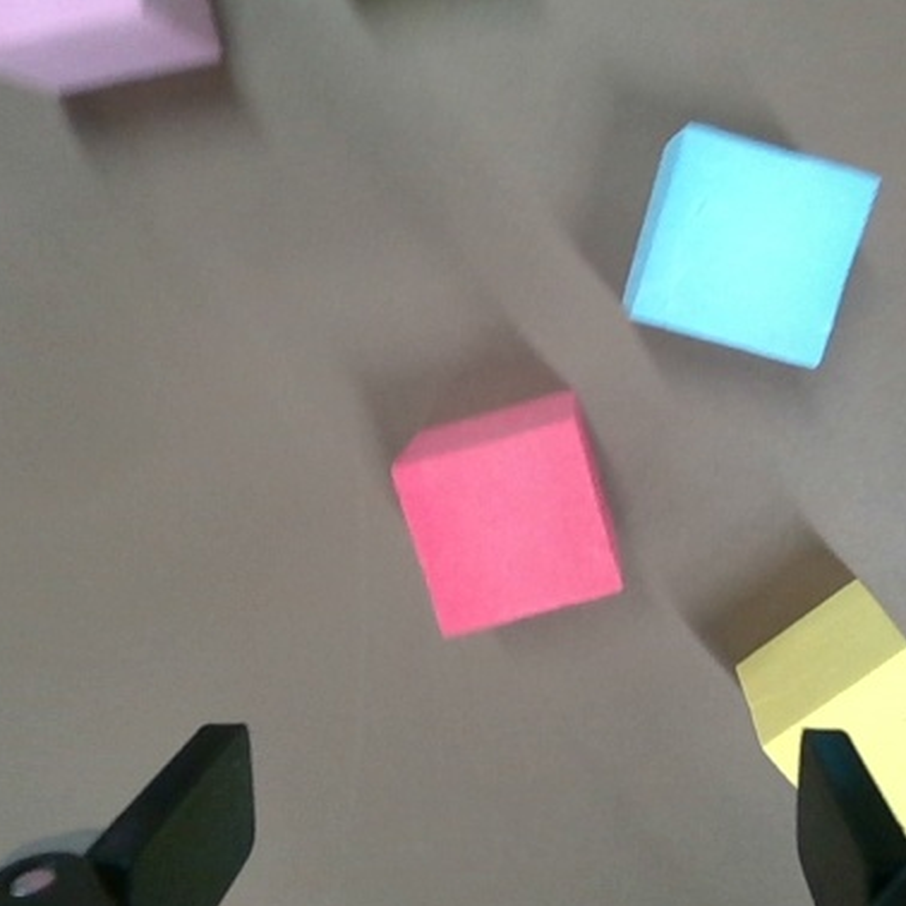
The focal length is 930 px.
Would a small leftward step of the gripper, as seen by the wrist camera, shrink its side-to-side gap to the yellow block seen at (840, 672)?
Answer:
no
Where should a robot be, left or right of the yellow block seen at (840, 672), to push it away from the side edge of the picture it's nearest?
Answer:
right
